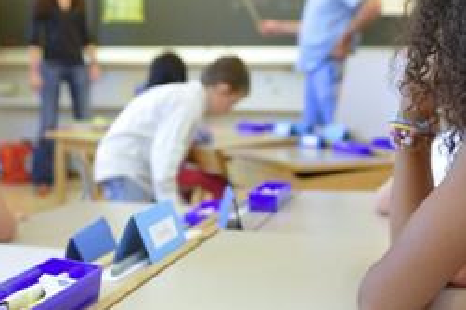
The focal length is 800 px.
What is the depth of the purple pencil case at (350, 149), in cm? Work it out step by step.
Endpoints: (331, 144), (374, 151)
Real size ≈ 16.6 cm
Size in pixels = √((374 - 331)² + (151 - 144)²) = 44 px
Depth = focal length · real size / size in pixels = 800 · 16.6 / 44 = 301.8 cm
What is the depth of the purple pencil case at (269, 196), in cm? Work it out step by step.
Endpoints: (247, 196), (291, 196)
Real size ≈ 10.4 cm
Size in pixels = 291 - 247 = 44 px
Depth = focal length · real size / size in pixels = 800 · 10.4 / 44 = 189.1 cm
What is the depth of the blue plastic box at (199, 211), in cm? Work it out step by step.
Endpoints: (183, 222), (220, 201)
Real size ≈ 8.8 cm
Size in pixels = √((220 - 183)² + (222 - 201)²) = 43 px
Depth = focal length · real size / size in pixels = 800 · 8.8 / 43 = 163.7 cm
